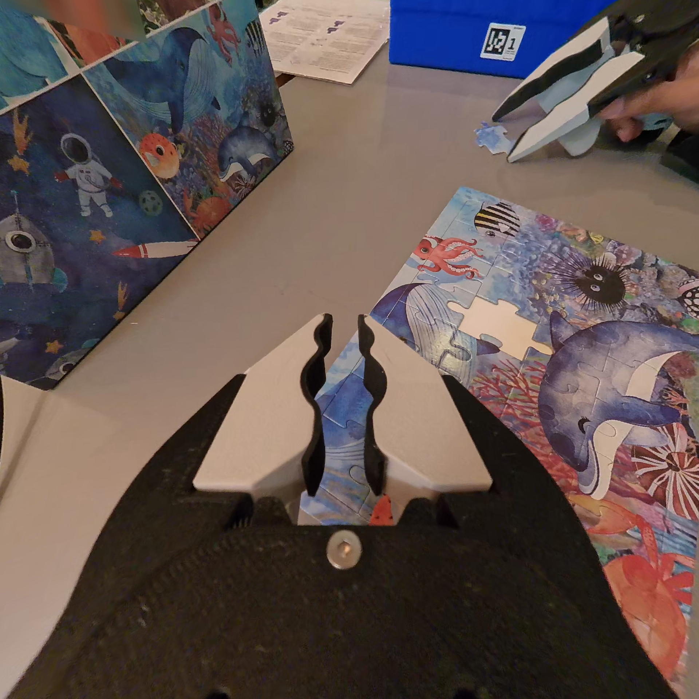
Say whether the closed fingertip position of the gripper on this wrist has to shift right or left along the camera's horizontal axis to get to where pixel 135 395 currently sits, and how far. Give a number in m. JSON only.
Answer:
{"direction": "left", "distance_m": 0.138}

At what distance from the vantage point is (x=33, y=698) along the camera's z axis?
0.127 ft

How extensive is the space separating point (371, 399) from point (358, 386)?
1.2cm

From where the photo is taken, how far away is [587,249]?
0.243 m

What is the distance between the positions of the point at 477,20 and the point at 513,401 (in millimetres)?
440

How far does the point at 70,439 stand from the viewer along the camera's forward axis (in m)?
0.177

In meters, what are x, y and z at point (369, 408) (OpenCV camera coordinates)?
(0.012, 0.037, 0.184)

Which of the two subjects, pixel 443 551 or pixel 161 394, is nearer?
pixel 443 551

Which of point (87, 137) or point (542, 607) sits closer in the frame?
point (542, 607)

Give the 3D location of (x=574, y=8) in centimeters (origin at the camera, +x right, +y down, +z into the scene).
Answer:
(23.7, -36.0, 31.0)

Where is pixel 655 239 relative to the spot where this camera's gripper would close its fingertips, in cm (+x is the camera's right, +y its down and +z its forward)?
(25.9, -7.9, 9.6)

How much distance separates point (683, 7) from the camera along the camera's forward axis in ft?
0.708

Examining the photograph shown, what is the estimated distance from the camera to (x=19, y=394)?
190 millimetres

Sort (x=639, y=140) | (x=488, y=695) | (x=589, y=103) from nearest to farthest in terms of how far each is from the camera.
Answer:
(x=488, y=695) < (x=589, y=103) < (x=639, y=140)

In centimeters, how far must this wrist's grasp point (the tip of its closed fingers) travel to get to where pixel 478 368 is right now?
10.1

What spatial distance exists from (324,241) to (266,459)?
21.6cm

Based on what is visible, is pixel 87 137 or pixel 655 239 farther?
pixel 655 239

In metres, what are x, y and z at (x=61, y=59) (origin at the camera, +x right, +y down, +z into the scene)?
(-0.147, -0.148, 0.149)

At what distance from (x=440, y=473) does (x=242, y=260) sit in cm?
23.0

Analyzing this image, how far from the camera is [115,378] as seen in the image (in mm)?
196

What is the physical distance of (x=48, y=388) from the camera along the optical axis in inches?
7.42

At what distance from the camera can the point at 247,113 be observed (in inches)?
9.78

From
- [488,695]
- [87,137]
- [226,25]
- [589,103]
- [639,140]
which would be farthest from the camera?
[639,140]

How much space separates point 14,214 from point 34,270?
1.14 inches

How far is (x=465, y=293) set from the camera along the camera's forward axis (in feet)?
0.737

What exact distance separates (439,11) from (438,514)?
0.513m

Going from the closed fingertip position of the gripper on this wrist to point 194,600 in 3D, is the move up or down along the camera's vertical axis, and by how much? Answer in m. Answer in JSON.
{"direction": "down", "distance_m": 0.052}
